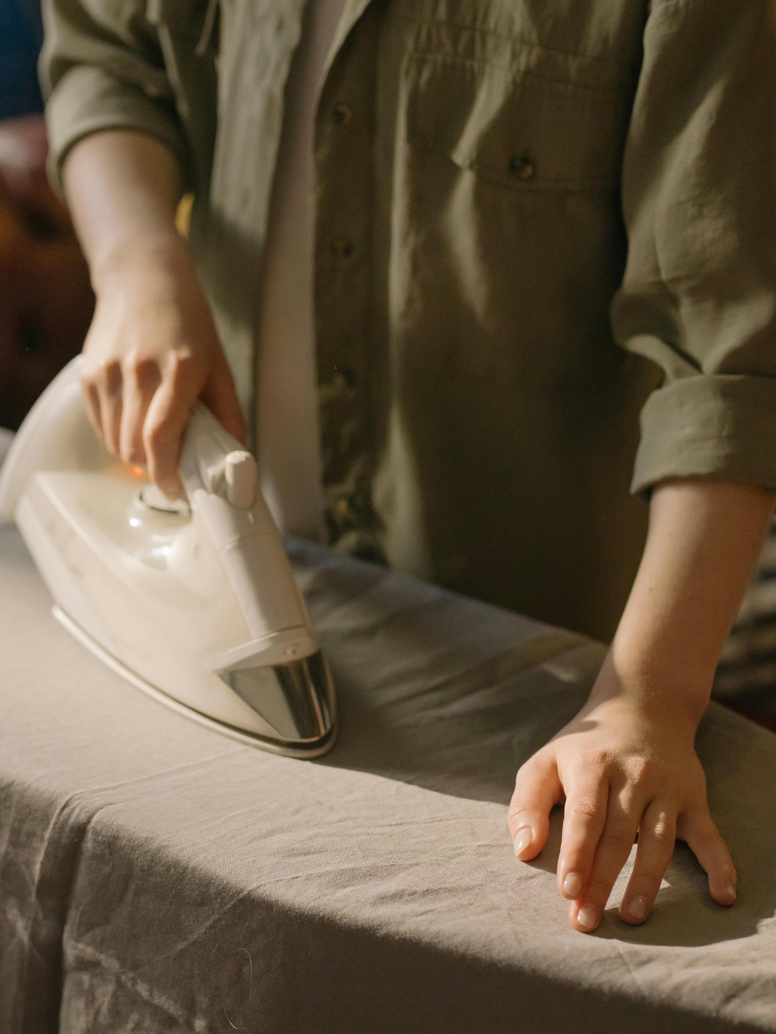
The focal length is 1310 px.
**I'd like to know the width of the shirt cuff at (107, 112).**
10.2 cm

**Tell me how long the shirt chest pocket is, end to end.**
14.2 cm

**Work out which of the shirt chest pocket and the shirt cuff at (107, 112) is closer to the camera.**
the shirt chest pocket

